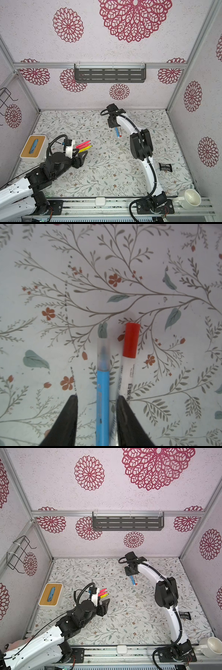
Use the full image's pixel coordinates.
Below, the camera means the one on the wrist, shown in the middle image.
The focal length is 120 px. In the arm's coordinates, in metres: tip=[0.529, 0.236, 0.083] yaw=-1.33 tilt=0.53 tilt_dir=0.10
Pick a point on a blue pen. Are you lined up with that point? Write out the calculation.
Blue pen: at (102, 397)
Where the gripper would land: (91, 378)
Offset right in the picture ≈ 0.011 m
Offset up in the picture ≈ -0.017 m
Picture right, in the arm's axes = (cos(yaw), sin(yaw)) = (cos(-1.33), sin(-1.33)) = (0.238, -0.971)
Picture up, in the arm's axes = (-sin(yaw), cos(yaw)) = (0.971, 0.238)
Move = offset right × picture right + offset up × picture up = 0.011 × (0.238, -0.971) + (-0.017) × (0.971, 0.238) = (-0.014, -0.015) m
New position = tip + move = (0.529, 0.236) + (-0.014, -0.015) = (0.515, 0.221) m
Distance to move = √((-0.014)² + (-0.015)²) = 0.021 m
Lined up (within 0.02 m)? 0.021 ≥ 0.02, so no
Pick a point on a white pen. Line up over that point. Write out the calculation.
White pen: at (127, 376)
Where the gripper would land: (91, 378)
Offset right in the picture ≈ 0.040 m
Offset up in the picture ≈ 0.006 m
Picture right, in the arm's axes = (cos(yaw), sin(yaw)) = (cos(-1.33), sin(-1.33)) = (0.238, -0.971)
Picture up, in the arm's axes = (-sin(yaw), cos(yaw)) = (0.971, 0.238)
Move = offset right × picture right + offset up × picture up = 0.040 × (0.238, -0.971) + 0.006 × (0.971, 0.238) = (0.015, -0.037) m
New position = tip + move = (0.529, 0.236) + (0.015, -0.037) = (0.544, 0.199) m
Distance to move = √(0.015² + (-0.037)²) = 0.040 m
Lined up before moving (within 0.02 m)? 0.040 ≥ 0.02, so no
